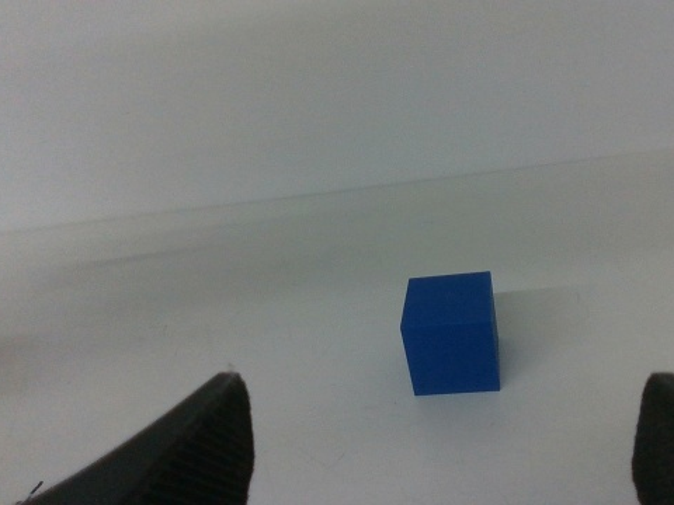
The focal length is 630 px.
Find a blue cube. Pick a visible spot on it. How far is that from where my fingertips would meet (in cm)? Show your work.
Where the fingertips would meet: pixel (445, 420), depth ~ 11.9 cm
Blue cube: pixel (448, 323), depth ~ 33.0 cm
Forward = object depth - fingertip depth = 33.0 - 11.9 = 21.1 cm
Right of the fingertips ~ 1.3 cm
Down from the fingertips ~ 0.6 cm
Straight-line distance = sqrt(forward**2 + right**2 + down**2) = sqrt(21.1**2 + 1.3**2 + 0.6**2) = 21.1 cm
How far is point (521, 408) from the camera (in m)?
0.353
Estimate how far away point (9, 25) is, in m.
0.596
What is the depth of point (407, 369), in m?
0.393
